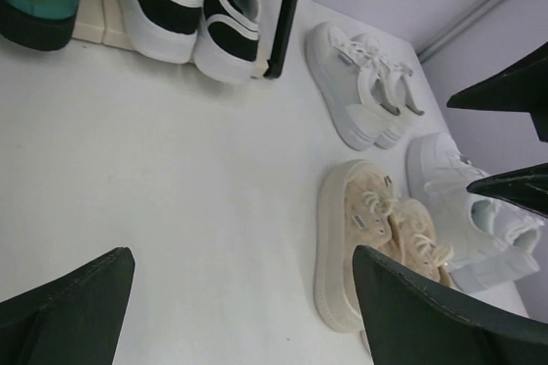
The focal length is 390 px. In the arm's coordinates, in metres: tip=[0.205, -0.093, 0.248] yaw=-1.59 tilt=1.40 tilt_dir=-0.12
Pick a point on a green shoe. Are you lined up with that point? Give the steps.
Green shoe: pixel (33, 4)
Going straight down, the gripper lands at: (103, 342)
Offset right in the picture ≈ -0.124 m
Offset up in the picture ≈ 0.256 m
Picture right, in the arm's axes = (cos(yaw), sin(yaw)) = (cos(-1.59), sin(-1.59)) = (-0.019, -1.000)
Picture up, in the arm's axes = (-sin(yaw), cos(yaw)) = (1.000, -0.019)
Move = offset right · picture right + offset up · picture up = -0.124 · (-0.019, -1.000) + 0.256 · (1.000, -0.019) = (0.258, 0.119) m
New position = tip + move = (0.205, -0.093) + (0.258, 0.119) = (0.463, 0.026) m
Distance to move = √(0.258² + 0.119²) = 0.284 m
Lined up (within 0.02 m)? 0.284 ≥ 0.02, so no
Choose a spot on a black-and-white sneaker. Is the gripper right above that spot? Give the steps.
Black-and-white sneaker: pixel (160, 2)
Going straight down, the gripper lands at: (103, 342)
Offset right in the picture ≈ -0.021 m (measured in the arm's xy plane; from this camera angle, the point appears right of the landing spot)
Offset up in the picture ≈ 0.316 m
Picture right, in the arm's axes = (cos(yaw), sin(yaw)) = (cos(-1.59), sin(-1.59)) = (-0.019, -1.000)
Picture up, in the arm's axes = (-sin(yaw), cos(yaw)) = (1.000, -0.019)
Move = offset right · picture right + offset up · picture up = -0.021 · (-0.019, -1.000) + 0.316 · (1.000, -0.019) = (0.316, 0.015) m
New position = tip + move = (0.205, -0.093) + (0.316, 0.015) = (0.521, -0.078) m
Distance to move = √(0.316² + 0.015²) = 0.316 m
Lined up (within 0.02 m)? 0.316 ≥ 0.02, so no
